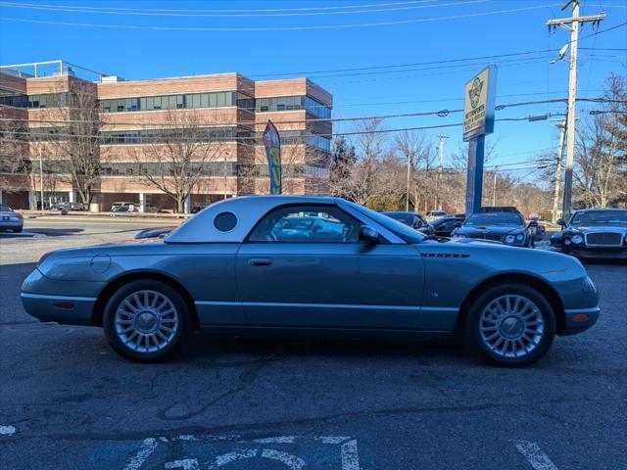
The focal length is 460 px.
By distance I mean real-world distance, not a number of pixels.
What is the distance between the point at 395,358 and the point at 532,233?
32.4ft

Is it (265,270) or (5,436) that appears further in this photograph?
(265,270)

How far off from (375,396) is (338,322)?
753 millimetres

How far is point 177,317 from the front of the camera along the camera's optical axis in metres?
4.20

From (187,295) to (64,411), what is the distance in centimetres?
135

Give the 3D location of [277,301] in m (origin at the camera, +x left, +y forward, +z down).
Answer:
(0.32, 4.11, 0.59)

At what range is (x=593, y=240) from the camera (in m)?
11.4

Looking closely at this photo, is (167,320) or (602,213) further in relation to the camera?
(602,213)

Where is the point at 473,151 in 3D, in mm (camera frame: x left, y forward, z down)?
(-6768, 19500, -3539)

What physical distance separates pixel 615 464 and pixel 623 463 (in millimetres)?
53

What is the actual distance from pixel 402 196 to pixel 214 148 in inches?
788

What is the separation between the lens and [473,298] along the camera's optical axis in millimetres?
4109

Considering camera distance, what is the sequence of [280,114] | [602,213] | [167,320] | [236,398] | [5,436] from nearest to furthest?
[5,436], [236,398], [167,320], [602,213], [280,114]

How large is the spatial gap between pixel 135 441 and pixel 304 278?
1.81 m

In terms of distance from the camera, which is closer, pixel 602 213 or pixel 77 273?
pixel 77 273

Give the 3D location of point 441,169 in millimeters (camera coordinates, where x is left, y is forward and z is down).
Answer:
(-16250, 58656, -8280)

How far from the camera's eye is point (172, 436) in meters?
2.94

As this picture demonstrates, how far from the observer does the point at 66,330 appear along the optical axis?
550 cm

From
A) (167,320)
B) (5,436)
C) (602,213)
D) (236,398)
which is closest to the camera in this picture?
(5,436)

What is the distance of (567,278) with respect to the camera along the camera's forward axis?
405 cm

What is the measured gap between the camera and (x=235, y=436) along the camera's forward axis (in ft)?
9.62

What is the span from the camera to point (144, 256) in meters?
4.20

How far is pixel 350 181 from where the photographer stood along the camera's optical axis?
132ft
